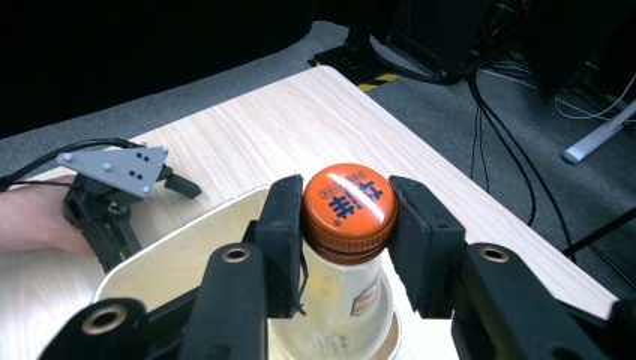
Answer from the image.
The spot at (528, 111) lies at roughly 158 centimetres from the camera.
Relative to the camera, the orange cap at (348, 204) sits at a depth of 9 centimetres.
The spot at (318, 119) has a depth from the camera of 53 centimetres.
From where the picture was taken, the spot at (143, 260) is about 23 centimetres away.
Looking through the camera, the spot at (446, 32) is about 154 centimetres away.
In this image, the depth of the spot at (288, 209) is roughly 8 centimetres.
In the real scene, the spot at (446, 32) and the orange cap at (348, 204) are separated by 172 centimetres, point to point.
